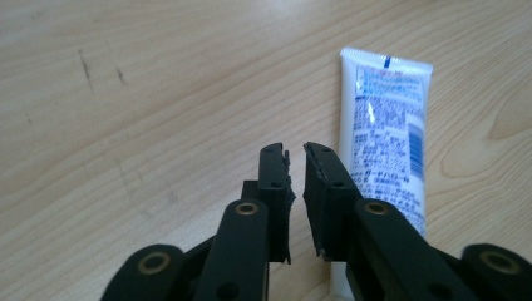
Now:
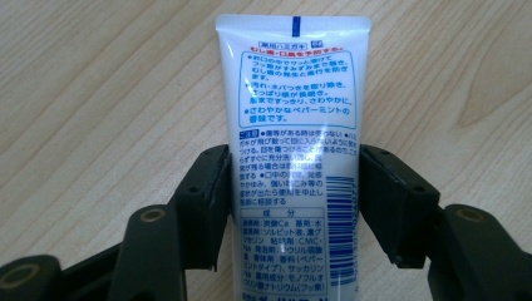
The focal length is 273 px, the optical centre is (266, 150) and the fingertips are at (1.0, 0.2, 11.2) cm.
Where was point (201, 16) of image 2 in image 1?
[328, 50]
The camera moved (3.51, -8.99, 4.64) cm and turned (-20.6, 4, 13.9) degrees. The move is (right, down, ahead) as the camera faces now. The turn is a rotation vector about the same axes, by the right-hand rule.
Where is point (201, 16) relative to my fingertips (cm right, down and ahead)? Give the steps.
In image 1: (328, 50)
Lens distortion: small
Corrected for the turn = (328, 50) rotated by (20.6, -4, -13.9) degrees = (275, -96)
Shift in y = -96 - 16 = -112 px
Pixels from centre = -96 - 150 = -246 px
Depth = (focal length * move down - pixels from centre * move ahead) / shift = (273 * (-8.99) - (-246) * 4.64) / (-112) = (-2454.27 - (-1141.44)) / (-112) = -1312.83 / (-112) = 11.7 cm
Right of the camera = (x - centre x) * depth / focal length = (201 - 266) * 11.7 / 273 = -2.8 cm
Down from the camera = (y - centre y) * depth / focal length = (16 - 150) * 11.7 / 273 = -5.7 cm
Offset = (right, down, depth) - fingertips = (-2.8, -5.7, 11.7) - (1.0, 0.2, 11.2) = (-3.8, -5.9, 0.5) cm
Would the fingertips close on that exact spot? no
